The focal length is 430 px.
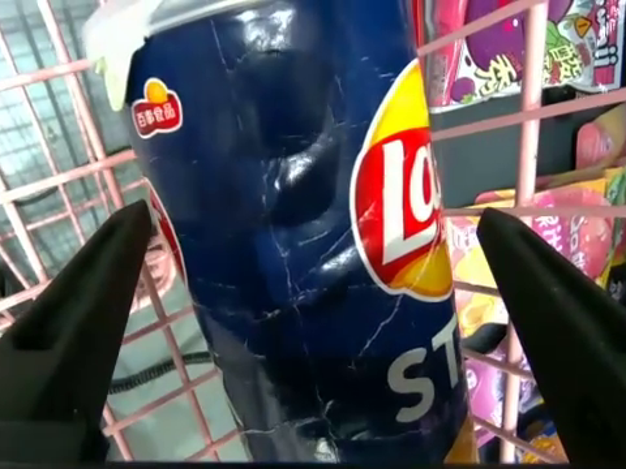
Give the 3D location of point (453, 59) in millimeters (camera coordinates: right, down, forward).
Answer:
(72, -91, 226)

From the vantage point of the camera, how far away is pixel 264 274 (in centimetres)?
9.4

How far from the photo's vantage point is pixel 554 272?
102 mm

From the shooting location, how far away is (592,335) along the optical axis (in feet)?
0.28

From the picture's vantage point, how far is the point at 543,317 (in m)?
0.10

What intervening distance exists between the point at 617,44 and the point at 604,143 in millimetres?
107

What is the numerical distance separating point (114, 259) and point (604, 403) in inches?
4.28

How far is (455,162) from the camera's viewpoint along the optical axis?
0.901 feet

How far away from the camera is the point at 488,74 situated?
23.7 centimetres

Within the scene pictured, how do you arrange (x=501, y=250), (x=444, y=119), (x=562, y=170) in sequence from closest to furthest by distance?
1. (x=501, y=250)
2. (x=444, y=119)
3. (x=562, y=170)

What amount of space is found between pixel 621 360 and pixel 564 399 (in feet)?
0.06

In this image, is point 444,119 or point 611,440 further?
point 444,119

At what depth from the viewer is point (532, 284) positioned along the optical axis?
10.6cm

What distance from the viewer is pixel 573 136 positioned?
1.131 ft

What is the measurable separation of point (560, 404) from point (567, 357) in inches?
0.47

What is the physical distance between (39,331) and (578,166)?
0.39 meters

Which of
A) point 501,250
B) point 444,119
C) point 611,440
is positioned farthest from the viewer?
point 444,119

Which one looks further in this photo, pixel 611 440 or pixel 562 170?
pixel 562 170

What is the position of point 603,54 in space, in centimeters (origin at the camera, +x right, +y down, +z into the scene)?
(17.1, -10.7, 26.3)

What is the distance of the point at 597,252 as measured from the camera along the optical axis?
32.5cm

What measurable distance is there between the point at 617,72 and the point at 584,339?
10.24 inches

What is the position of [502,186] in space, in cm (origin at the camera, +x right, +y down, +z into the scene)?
(13.3, -3.3, 30.7)

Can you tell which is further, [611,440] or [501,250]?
[501,250]
